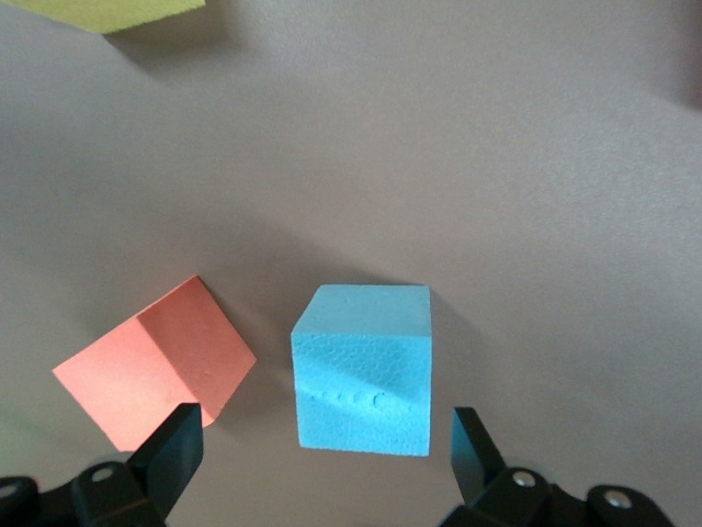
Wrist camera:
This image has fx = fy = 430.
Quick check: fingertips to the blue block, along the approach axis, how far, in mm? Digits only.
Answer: 14
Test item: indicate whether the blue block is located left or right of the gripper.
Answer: right
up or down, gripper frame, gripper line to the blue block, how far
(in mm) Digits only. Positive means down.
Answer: -33
